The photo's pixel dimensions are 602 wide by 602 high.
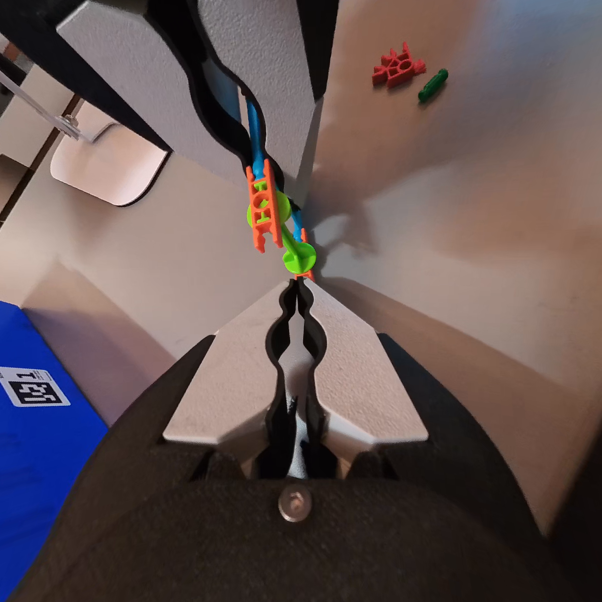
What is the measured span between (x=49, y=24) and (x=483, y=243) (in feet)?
0.56

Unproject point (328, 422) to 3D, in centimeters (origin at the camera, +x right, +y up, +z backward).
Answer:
(0.7, -3.0, -6.7)

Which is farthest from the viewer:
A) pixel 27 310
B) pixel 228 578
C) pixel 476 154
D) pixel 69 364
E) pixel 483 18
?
pixel 27 310

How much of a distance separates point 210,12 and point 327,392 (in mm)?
102

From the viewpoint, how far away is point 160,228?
0.705 ft

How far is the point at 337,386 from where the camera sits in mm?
75

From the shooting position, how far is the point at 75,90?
0.285 feet

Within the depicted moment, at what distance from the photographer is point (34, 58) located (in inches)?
3.13

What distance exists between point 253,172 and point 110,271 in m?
0.17

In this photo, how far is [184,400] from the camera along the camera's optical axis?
0.07 metres

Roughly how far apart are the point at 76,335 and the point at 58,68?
19.6 cm

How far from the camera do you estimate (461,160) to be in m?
0.15

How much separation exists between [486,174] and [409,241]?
4.9 centimetres

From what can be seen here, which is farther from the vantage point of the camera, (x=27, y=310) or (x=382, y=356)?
(x=27, y=310)

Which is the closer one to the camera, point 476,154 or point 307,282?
point 307,282

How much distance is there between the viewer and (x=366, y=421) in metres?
0.07

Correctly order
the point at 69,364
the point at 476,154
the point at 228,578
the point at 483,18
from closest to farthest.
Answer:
1. the point at 228,578
2. the point at 476,154
3. the point at 483,18
4. the point at 69,364

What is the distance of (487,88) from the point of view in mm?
154

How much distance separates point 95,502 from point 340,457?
55 millimetres

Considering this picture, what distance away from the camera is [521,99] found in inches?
5.76

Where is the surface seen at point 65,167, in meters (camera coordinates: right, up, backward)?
(-0.240, 0.135, -0.284)

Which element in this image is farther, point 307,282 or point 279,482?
point 307,282

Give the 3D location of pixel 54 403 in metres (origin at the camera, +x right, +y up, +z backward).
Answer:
(-0.153, -0.064, -0.167)
